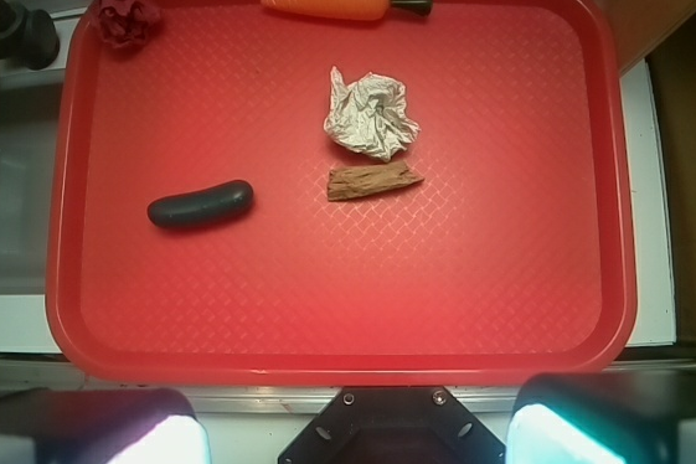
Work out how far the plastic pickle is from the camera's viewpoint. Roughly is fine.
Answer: 28 centimeters.
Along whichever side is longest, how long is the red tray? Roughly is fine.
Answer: 41 centimeters.
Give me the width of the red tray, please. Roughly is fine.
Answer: 26 centimeters.
